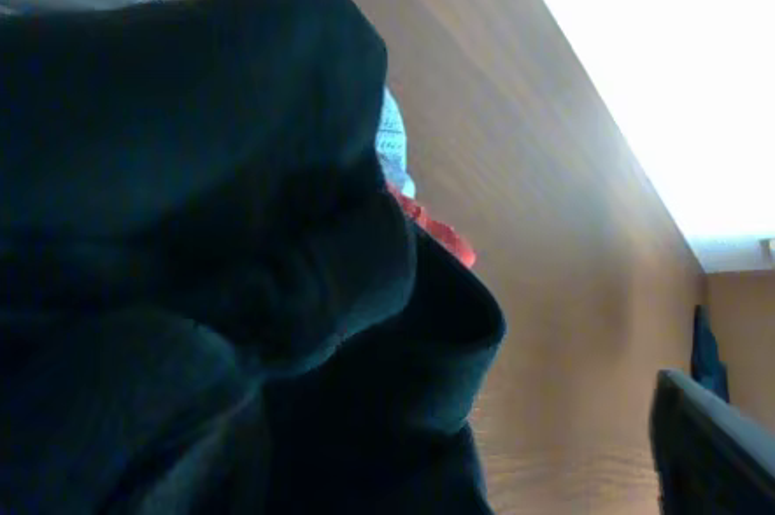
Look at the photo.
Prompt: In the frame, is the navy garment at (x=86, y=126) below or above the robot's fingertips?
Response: above

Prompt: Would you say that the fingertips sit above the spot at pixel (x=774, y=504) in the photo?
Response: yes

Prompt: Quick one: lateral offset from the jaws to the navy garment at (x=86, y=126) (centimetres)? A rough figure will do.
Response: 5 centimetres to the left

